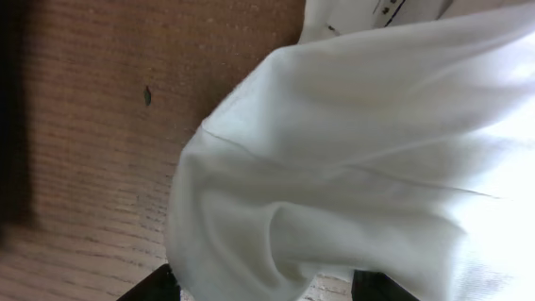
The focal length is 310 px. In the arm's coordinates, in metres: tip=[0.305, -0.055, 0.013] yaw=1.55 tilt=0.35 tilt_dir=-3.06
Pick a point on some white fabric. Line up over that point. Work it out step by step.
White fabric: pixel (368, 163)
Going straight down, the gripper lands at: (256, 271)
Offset right in the image ≈ 0.037 m
Offset up in the image ≈ 0.035 m
Image right, in the arm's axes = (cos(yaw), sin(yaw)) = (cos(1.55), sin(1.55)) = (0.021, 1.000)
Image up, in the arm's axes = (-sin(yaw), cos(yaw)) = (-1.000, 0.021)
Move = offset right × image right + offset up × image up = 0.037 × (0.021, 1.000) + 0.035 × (-1.000, 0.021) = (-0.034, 0.038) m
New position = tip + move = (0.305, -0.055) + (-0.034, 0.038) = (0.271, -0.017) m
Distance to move = √((-0.034)² + 0.038²) = 0.051 m
Lined up to begin with (within 0.02 m)? 0.051 ≥ 0.02, so no
